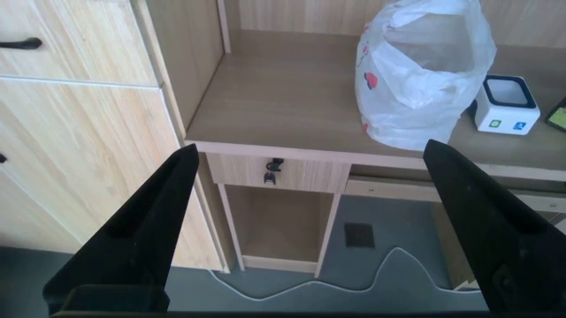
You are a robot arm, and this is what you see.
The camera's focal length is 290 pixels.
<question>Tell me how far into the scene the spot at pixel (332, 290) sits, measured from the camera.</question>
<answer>102.3 centimetres</answer>
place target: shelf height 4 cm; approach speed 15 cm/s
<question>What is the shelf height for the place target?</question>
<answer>4 cm</answer>
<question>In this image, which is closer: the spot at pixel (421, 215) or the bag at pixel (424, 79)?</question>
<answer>The bag at pixel (424, 79)</answer>
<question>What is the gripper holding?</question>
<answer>Nothing, it's empty.</answer>
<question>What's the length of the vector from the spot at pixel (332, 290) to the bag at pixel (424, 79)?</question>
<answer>83.2 centimetres</answer>
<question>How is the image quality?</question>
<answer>Slightly soft, with dim, even lighting.</answer>
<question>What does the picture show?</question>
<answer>An open black gripper faces a wooden desk unit with a white plastic bag and a small white and black box on it, beside light wood cabinetry and above a grey floor with a pale cable.</answer>
